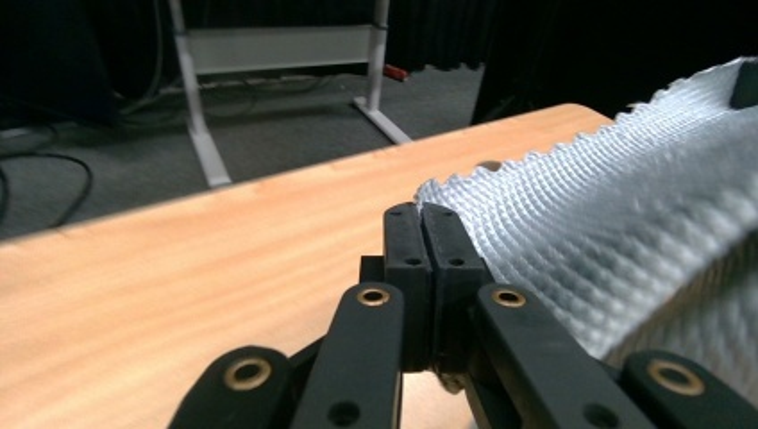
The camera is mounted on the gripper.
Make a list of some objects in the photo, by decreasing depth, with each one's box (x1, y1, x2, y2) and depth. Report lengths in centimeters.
1. black cable: [120, 0, 164, 114], 155.9 cm
2. grey metal stand: [168, 0, 411, 188], 133.6 cm
3. black cable: [0, 152, 93, 227], 119.2 cm

